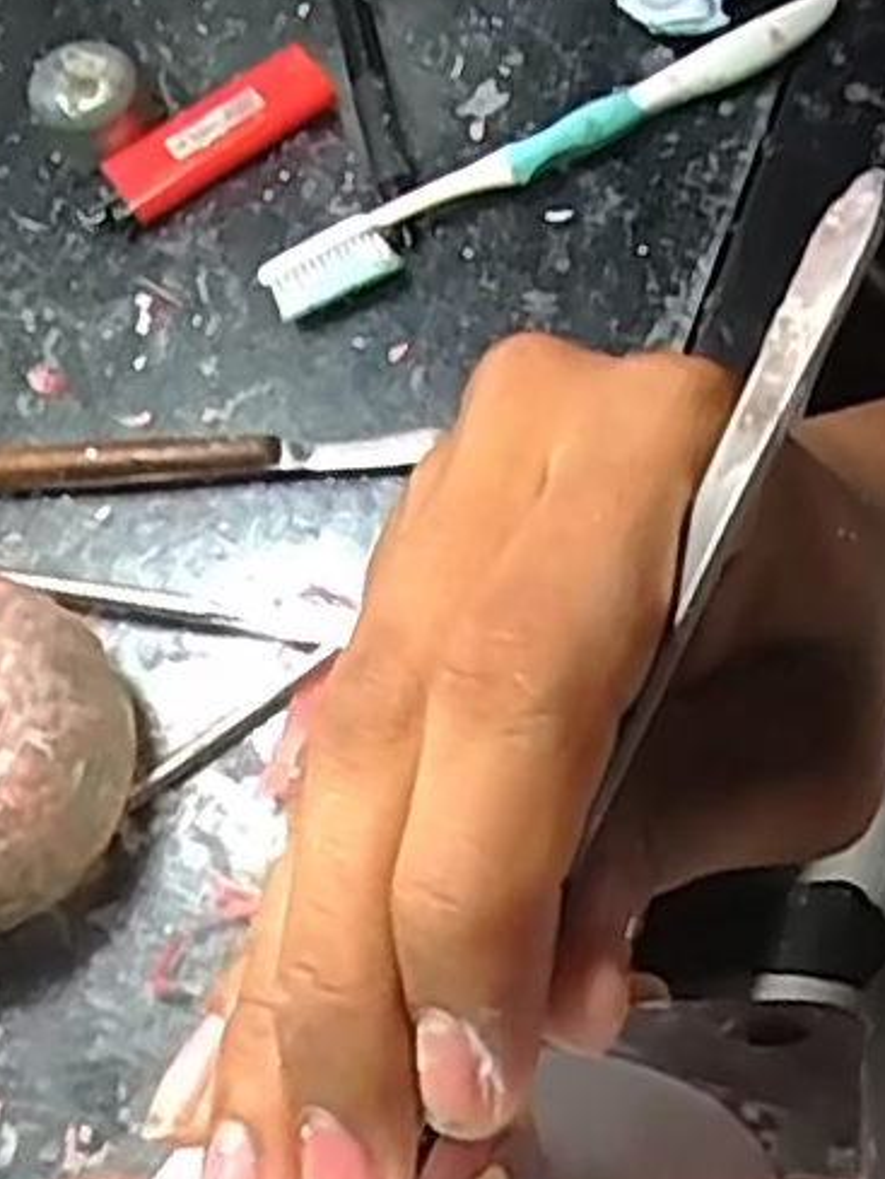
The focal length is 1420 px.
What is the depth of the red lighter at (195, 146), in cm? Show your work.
Edge pixels: (88, 220), (323, 69)
Real span: about 8.1 cm
Apparent span = sqrt((323 - 88)^2 + (220 - 69)^2) = 279 px
Distance = focal length * real span / apparent span = 1420 * 8.1 / 279 = 41.2 cm
